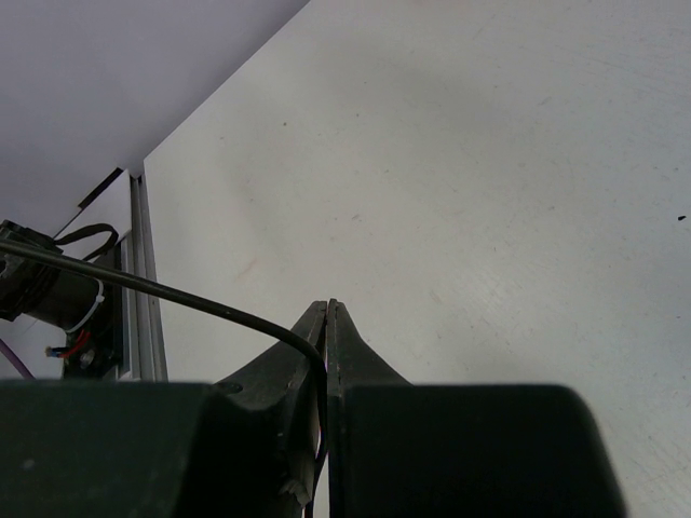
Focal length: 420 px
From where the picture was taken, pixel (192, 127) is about 61.9 cm away.
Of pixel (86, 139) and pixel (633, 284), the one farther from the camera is pixel (86, 139).
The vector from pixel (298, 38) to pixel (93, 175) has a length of 39.8 cm.
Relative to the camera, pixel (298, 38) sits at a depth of 57.6 cm.
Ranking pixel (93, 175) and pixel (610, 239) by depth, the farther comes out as pixel (93, 175).
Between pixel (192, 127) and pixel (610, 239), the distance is 57.5 cm.
